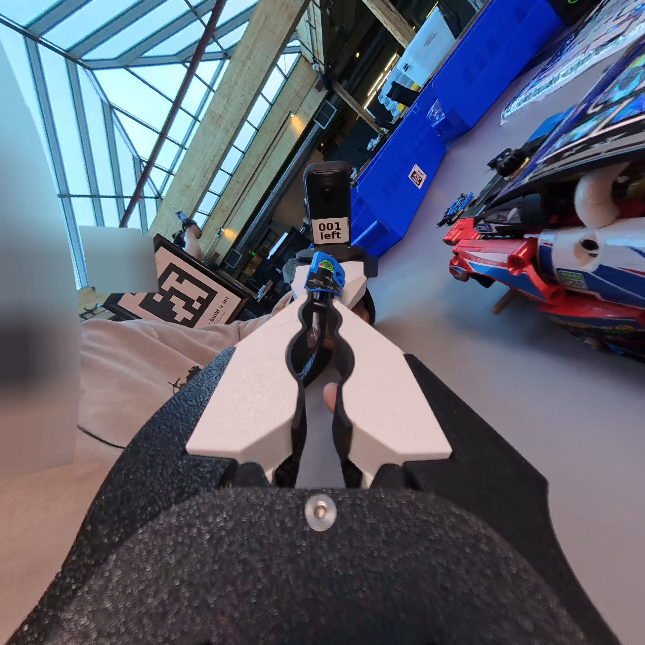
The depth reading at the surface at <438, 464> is 6.1 cm.
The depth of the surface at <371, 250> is 46.6 cm.
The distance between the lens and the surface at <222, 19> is 458.4 cm.
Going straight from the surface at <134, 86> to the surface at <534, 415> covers 736.3 cm.
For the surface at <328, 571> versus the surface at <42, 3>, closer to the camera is the surface at <328, 571>.
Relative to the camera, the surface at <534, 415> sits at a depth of 11.5 cm.
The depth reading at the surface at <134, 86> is 492.7 cm.
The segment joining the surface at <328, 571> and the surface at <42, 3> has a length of 667.4 cm.
